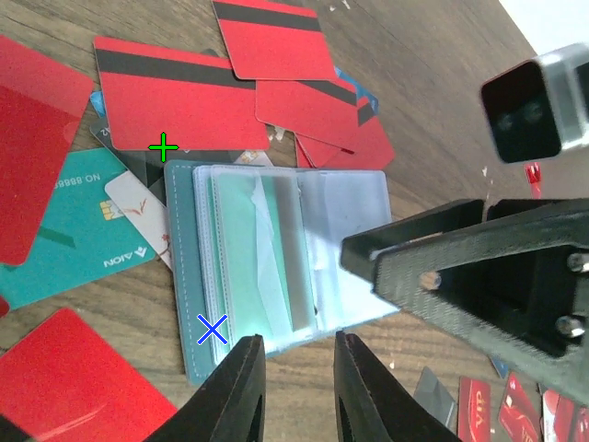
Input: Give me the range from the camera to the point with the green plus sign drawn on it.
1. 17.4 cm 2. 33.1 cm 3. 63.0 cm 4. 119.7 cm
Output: 1. 17.4 cm
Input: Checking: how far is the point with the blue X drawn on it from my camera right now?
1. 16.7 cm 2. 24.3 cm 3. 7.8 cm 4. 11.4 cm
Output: 1. 16.7 cm
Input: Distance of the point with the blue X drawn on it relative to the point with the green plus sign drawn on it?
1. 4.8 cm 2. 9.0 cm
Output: 2. 9.0 cm
